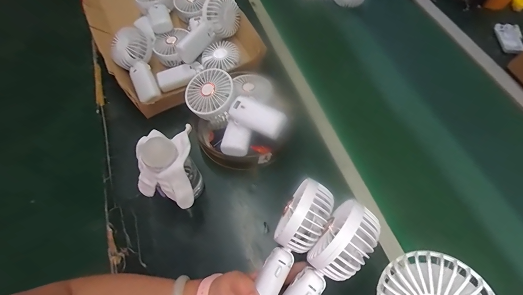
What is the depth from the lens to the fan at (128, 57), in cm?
59.1
